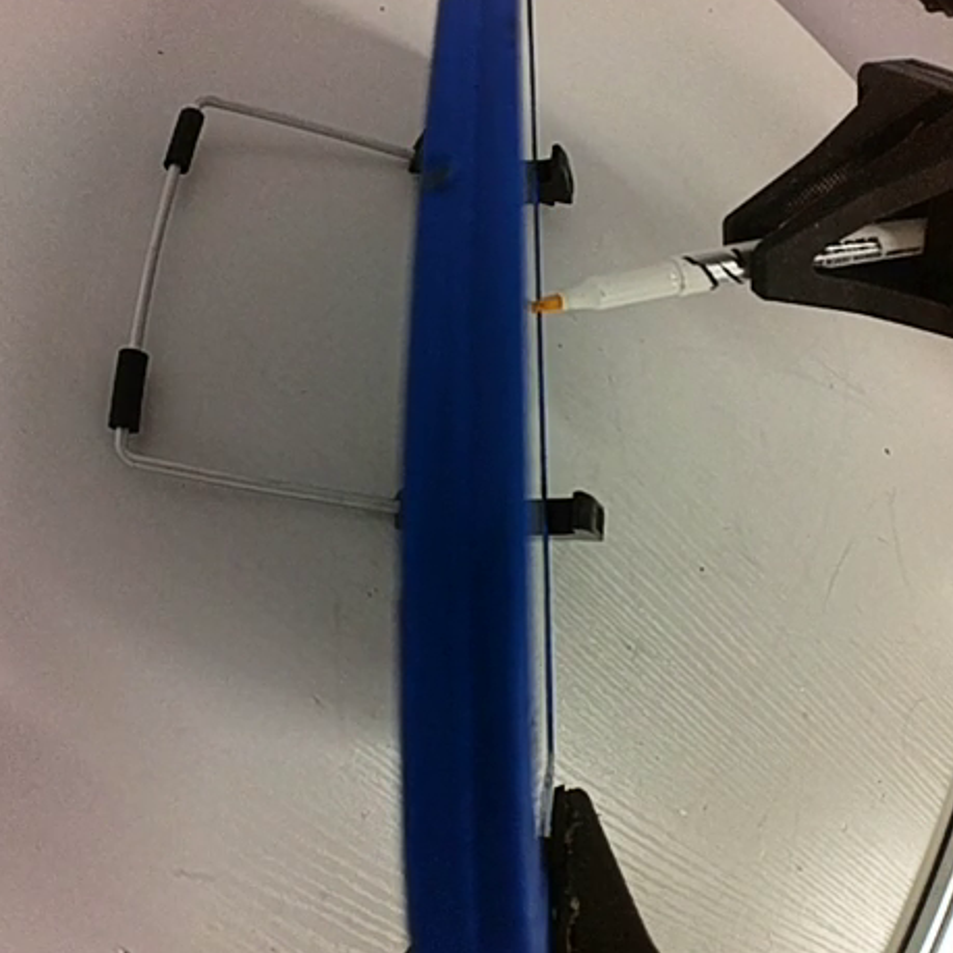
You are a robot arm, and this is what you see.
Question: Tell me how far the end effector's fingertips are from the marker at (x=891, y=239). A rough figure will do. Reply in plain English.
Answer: The marker at (x=891, y=239) sits 17 centimetres from the gripper's fingertips.

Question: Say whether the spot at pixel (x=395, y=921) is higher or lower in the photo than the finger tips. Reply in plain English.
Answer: The spot at pixel (x=395, y=921) is lower in the photo.

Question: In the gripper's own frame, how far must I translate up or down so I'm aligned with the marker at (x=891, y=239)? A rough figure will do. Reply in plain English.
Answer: The up/down move of the end effector in its own frame that lines it up with the marker at (x=891, y=239) is 7 centimetres up.

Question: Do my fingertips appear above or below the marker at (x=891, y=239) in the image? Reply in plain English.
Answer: The fingertips appear below the marker at (x=891, y=239) in the image.

